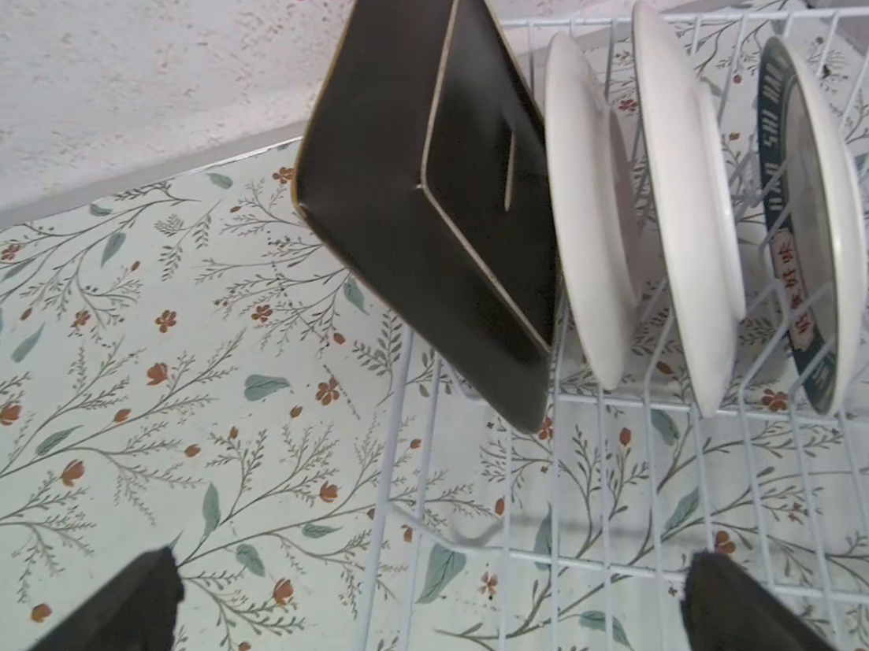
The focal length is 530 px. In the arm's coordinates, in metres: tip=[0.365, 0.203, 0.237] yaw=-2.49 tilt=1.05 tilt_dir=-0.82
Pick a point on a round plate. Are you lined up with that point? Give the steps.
Round plate: pixel (596, 227)
Spot straight below the gripper: (502, 628)
Gap right in the picture ~ 0.058 m
Gap up in the picture ~ 0.132 m
Picture right, in the arm's axes = (cos(yaw), sin(yaw)) = (cos(-2.49), sin(-2.49)) = (-0.795, -0.606)
Picture up, in the arm's axes = (-sin(yaw), cos(yaw)) = (0.606, -0.795)
Move = gap right * picture right + gap up * picture up = 0.058 * (-0.795, -0.606) + 0.132 * (0.606, -0.795) = (0.034, -0.140) m
New position = tip + move = (0.365, 0.203) + (0.034, -0.140) = (0.399, 0.063) m
Length of the move = sqrt(0.034**2 + (-0.140)**2) = 0.144 m
Lined up (within 0.02 m)? 0.144 >= 0.02, so no
